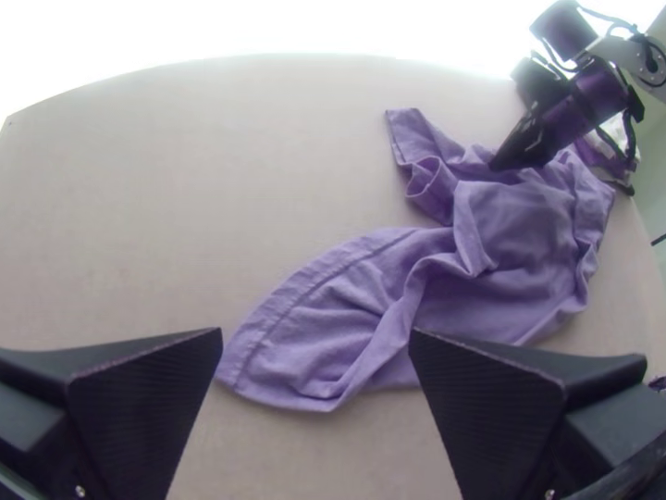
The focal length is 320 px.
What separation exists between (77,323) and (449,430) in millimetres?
280

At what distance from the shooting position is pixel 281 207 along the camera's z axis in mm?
285

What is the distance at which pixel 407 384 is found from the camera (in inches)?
9.67

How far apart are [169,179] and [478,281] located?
1.030 ft

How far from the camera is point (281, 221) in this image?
0.280 meters

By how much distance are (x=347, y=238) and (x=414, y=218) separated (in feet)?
0.253

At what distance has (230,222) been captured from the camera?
0.269 metres

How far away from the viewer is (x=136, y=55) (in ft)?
1.285

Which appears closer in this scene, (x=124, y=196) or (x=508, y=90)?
(x=124, y=196)

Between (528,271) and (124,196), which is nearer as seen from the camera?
(124,196)

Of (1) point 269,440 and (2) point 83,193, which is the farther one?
(2) point 83,193

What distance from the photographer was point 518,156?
286 millimetres

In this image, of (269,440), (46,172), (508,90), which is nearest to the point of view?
(269,440)

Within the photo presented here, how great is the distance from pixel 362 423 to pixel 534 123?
32.4cm

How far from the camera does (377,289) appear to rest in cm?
27.1

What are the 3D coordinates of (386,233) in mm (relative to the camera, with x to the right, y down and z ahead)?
(49, -15, 292)

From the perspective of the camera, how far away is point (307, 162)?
311 mm

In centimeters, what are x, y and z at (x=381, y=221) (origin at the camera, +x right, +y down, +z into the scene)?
(4.6, -2.7, 30.2)

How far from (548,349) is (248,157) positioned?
0.387m

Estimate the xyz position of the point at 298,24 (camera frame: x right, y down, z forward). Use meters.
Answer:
(-0.054, -0.391, 0.451)

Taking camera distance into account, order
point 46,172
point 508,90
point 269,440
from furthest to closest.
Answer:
1. point 508,90
2. point 46,172
3. point 269,440

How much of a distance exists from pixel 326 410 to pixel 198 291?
0.138 meters

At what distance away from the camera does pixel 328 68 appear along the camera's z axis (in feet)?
1.260
